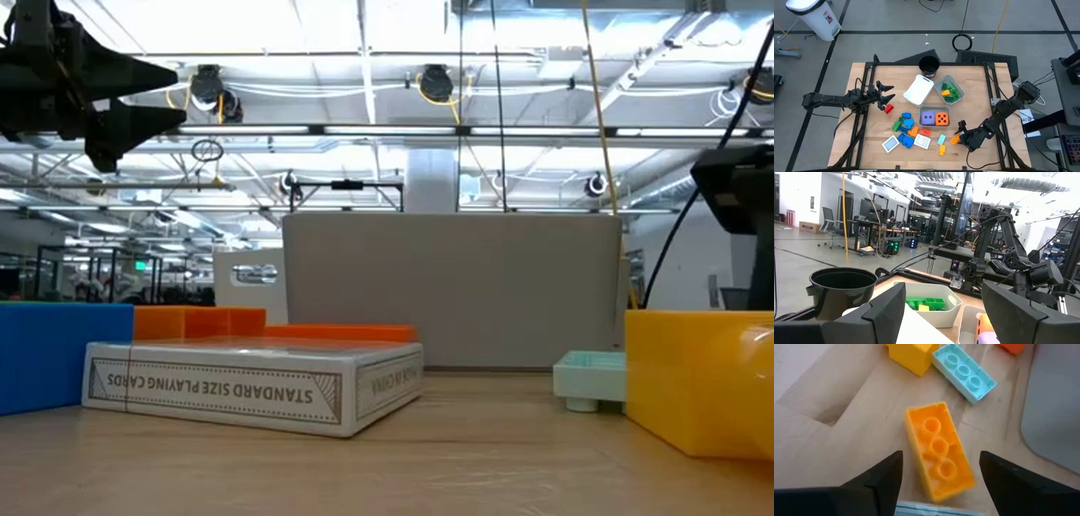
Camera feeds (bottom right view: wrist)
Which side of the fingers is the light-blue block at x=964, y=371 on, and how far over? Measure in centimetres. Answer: Right by 2.4 centimetres
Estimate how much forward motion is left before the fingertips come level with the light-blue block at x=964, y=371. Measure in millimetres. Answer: 63 millimetres
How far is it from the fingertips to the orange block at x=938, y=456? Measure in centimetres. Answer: 0.6 centimetres
